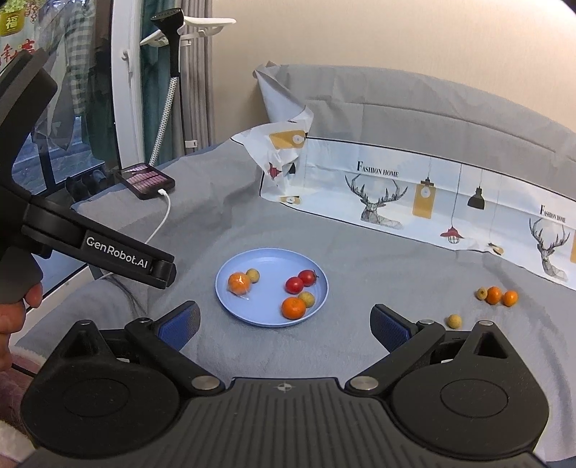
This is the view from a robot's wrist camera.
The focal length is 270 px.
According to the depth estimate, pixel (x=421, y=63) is 65.5 cm from the camera.
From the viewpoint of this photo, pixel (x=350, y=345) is 38.0 cm away.
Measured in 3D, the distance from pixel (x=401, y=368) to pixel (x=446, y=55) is 96.6 cm.
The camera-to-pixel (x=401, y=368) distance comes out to 6.2 cm.
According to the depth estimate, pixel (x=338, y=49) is 76.0 cm from the camera.
